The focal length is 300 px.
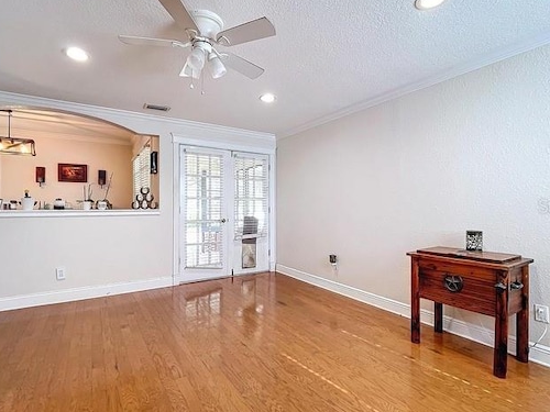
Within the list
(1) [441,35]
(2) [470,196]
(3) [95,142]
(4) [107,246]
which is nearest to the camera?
(1) [441,35]

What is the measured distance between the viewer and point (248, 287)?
4.12 m

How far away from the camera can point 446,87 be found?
2721 millimetres

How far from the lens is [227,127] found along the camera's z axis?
4.55 m

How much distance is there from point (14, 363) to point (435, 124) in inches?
155

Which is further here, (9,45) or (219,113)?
(219,113)

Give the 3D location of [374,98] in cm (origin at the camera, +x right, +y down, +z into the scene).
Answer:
(109, -119, 328)

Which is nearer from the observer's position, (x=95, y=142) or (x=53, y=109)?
(x=53, y=109)

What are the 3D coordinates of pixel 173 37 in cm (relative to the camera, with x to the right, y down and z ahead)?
(-74, -121, 212)

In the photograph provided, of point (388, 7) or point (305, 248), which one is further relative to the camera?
point (305, 248)

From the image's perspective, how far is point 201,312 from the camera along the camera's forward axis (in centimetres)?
313

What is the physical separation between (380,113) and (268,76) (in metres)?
1.35

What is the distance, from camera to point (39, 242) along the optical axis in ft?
11.0

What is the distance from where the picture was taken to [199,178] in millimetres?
4415

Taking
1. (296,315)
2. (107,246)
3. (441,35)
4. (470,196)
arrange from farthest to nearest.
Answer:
(107,246), (296,315), (470,196), (441,35)

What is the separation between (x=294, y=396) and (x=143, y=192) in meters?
3.39

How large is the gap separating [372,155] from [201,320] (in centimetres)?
255

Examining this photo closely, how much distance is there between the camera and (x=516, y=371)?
2.05m

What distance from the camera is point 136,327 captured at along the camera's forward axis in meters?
2.74

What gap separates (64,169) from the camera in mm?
5641

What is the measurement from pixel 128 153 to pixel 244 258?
3.60 metres

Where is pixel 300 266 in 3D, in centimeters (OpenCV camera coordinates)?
(39, 93, 456)

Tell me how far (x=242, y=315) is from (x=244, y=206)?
7.00 ft
